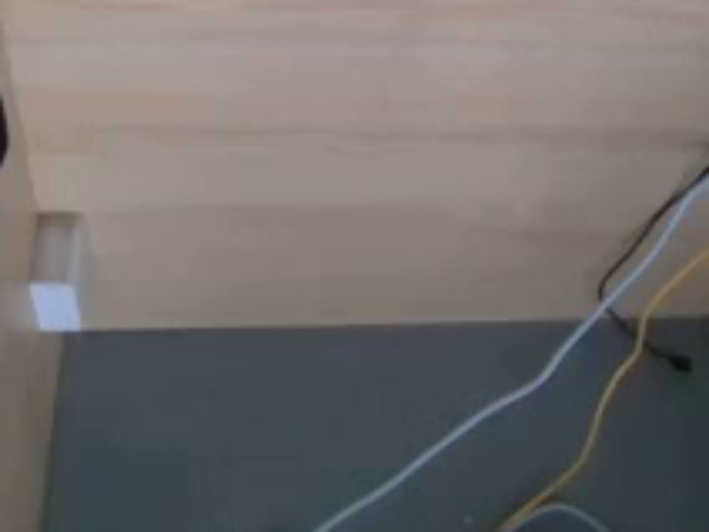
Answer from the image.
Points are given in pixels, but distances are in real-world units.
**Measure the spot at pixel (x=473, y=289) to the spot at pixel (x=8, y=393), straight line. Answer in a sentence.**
Between the spot at pixel (x=473, y=289) and the spot at pixel (x=8, y=393), the distance is 49.0 centimeters.

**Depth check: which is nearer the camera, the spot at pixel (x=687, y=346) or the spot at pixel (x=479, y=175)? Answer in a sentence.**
Of the spot at pixel (x=687, y=346) and the spot at pixel (x=479, y=175), the camera is closer to the spot at pixel (x=479, y=175).

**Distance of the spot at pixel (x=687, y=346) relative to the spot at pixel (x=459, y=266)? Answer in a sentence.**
The spot at pixel (x=459, y=266) and the spot at pixel (x=687, y=346) are 28.3 centimeters apart.

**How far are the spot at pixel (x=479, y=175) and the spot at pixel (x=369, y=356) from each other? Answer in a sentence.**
The segment joining the spot at pixel (x=479, y=175) and the spot at pixel (x=369, y=356) has a length of 25.3 centimeters.

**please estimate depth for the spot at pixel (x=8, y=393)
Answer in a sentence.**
The depth of the spot at pixel (x=8, y=393) is 90.7 centimeters.

